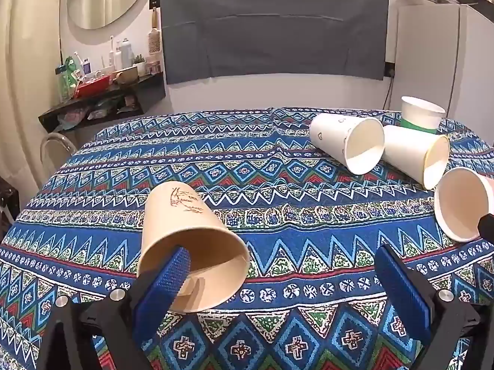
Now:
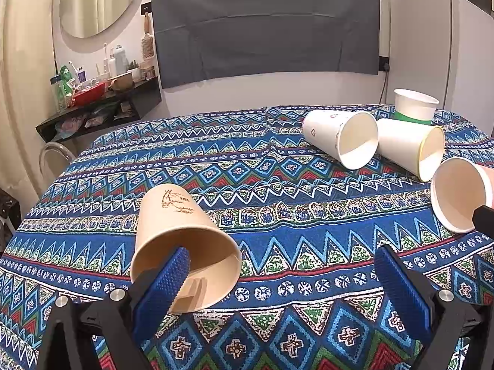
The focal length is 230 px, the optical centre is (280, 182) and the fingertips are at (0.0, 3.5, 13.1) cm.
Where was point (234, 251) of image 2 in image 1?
[242, 252]
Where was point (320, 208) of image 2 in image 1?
[326, 212]
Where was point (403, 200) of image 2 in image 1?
[406, 207]
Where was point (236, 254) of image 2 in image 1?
[244, 255]
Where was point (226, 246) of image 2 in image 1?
[235, 247]
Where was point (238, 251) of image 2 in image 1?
[246, 253]
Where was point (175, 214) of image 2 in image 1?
[185, 213]
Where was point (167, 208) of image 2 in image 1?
[176, 206]
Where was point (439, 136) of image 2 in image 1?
[444, 145]
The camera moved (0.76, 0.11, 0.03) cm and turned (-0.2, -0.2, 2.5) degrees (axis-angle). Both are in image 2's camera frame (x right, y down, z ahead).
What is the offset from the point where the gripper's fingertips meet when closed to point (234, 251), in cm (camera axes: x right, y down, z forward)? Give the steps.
Same point in image 1: (242, 252)
Lens distortion: small
Corrected for the turn = (242, 252) rotated by (0.2, 0.2, -2.5) degrees = (246, 253)
Parallax in x = 246 - 234 = 12 px
Pixels from centre = 246 - 280 = -34 px
Depth = (focal length * move right - pixels from centre * move ahead) / parallax = (230 * 0.76 - (-34) * 0.03) / 12 = (174.8 - (-1.02)) / 12 = 175.82 / 12 = 14.7 cm
Right of the camera: about -3.1 cm
Down from the camera: about 4.6 cm
Offset = (right, down, depth) - fingertips = (-3.1, 4.6, 14.7) - (0.0, 3.5, 13.1) = (-3.1, 1.1, 1.6) cm
Between the fingers? maybe
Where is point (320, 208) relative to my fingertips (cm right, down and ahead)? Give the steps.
Same point in image 1: (326, 212)
Lens distortion: small
Corrected for the turn = (326, 212) rotated by (0.2, 0.2, -2.5) degrees = (328, 209)
Parallax in x = 328 - 320 = 8 px, too small to triangulate
Depth: about 22.1 cm
Right of the camera = (x - centre x) * depth / focal length = (320 - 280) * 22.1 / 230 = 3.8 cm
Down from the camera = (y - centre y) * depth / focal length = (208 - 182) * 22.1 / 230 = 2.5 cm
Offset = (right, down, depth) - fingertips = (3.8, 2.5, 22.1) - (0.0, 3.5, 13.1) = (3.8, -1.0, 9.0) cm
Between the fingers? no
